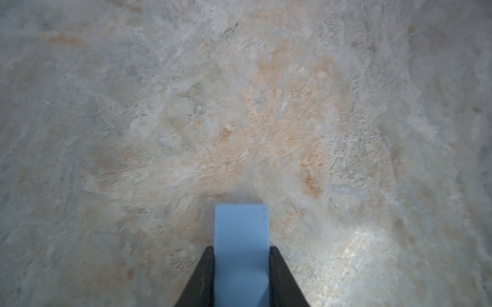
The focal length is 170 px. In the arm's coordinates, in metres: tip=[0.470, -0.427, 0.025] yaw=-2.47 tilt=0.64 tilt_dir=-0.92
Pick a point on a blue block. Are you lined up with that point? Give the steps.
Blue block: pixel (241, 226)
Where the gripper would land if lowered vertically: (242, 253)
Gap right in the image ≈ -0.001 m
Gap up in the image ≈ 0.015 m
Image right, in the arm's axes = (cos(yaw), sin(yaw)) = (cos(-2.47), sin(-2.47)) = (-0.783, -0.622)
Image up, in the arm's axes = (-sin(yaw), cos(yaw)) = (0.622, -0.783)
Move = gap right × image right + gap up × image up = -0.001 × (-0.783, -0.622) + 0.015 × (0.622, -0.783) = (0.010, -0.011) m
Goal = tip + move = (0.470, -0.427) + (0.010, -0.011) = (0.480, -0.438) m
Length of the move = √(0.010² + (-0.011)²) = 0.015 m
Lined up (within 0.02 m)? 0.015 < 0.02, so yes
